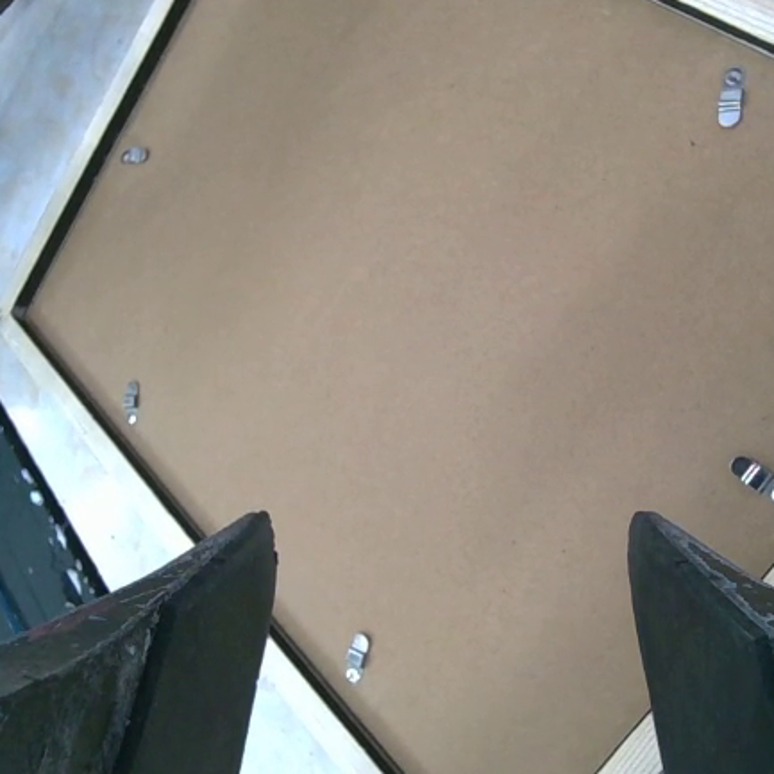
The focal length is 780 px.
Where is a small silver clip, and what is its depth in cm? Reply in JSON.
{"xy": [358, 639], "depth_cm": 34.4}
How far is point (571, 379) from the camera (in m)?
0.31
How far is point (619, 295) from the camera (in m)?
0.30
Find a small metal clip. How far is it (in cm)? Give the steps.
Position in the image: (731, 97)
Edges: (731, 68), (731, 126)
Apparent size = 126 - 68 = 58 px
Actual size ~ 2.1 cm
Distance = focal length * actual size / apparent size = 780 * 2.1 / 58 = 28.2 cm
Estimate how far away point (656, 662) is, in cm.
12.7
